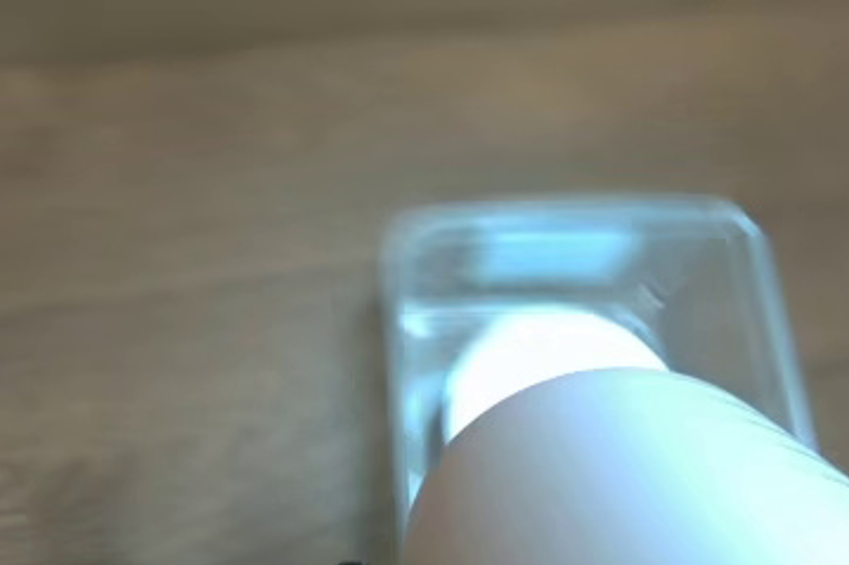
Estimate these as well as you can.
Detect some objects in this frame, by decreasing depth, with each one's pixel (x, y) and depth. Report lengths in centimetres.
- clear plastic container: [694, 277], 42.4 cm
- white round object: [519, 351], 38.5 cm

